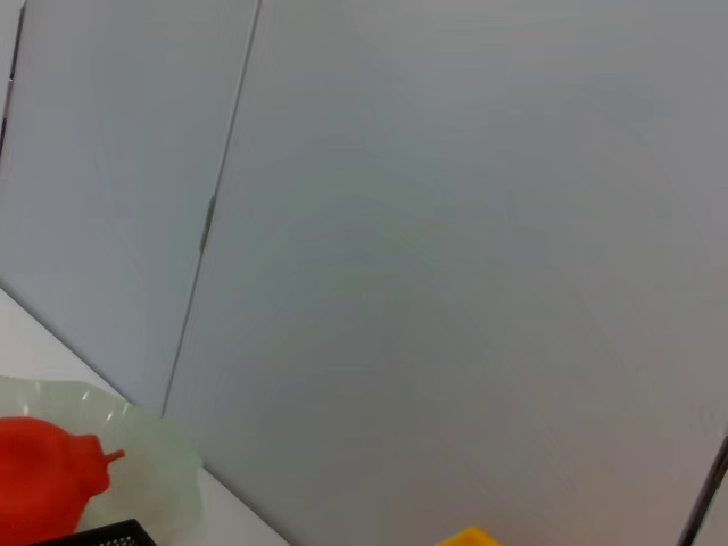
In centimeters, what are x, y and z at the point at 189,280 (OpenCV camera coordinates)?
(-15.3, 0.5, 57.9)

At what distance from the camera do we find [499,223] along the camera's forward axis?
0.39 m

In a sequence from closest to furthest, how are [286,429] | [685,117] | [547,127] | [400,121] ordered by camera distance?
[685,117], [547,127], [400,121], [286,429]

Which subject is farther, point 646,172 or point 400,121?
point 400,121

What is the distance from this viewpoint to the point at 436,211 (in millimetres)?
415

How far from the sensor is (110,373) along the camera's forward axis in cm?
66.0

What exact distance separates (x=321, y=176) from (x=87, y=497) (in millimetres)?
253

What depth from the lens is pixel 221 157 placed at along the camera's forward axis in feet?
1.81

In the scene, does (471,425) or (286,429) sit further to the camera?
(286,429)

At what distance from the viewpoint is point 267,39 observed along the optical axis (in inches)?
20.19

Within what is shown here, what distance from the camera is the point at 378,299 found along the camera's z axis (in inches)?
17.53

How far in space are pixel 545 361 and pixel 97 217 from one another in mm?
480

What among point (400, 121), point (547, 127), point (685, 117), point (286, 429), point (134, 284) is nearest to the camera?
point (685, 117)

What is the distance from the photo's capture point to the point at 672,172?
0.33 metres

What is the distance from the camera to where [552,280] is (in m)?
0.37

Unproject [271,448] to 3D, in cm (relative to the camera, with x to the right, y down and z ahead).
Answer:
(-7.5, 13.0, 51.5)

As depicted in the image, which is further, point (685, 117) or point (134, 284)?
point (134, 284)

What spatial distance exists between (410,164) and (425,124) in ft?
0.09

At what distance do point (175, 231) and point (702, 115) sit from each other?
0.42m

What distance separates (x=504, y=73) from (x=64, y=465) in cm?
34.7

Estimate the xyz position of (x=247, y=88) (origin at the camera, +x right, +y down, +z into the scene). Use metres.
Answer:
(-0.095, -0.143, 0.529)

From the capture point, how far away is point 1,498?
0.39 m

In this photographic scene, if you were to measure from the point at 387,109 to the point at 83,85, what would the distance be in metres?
0.40
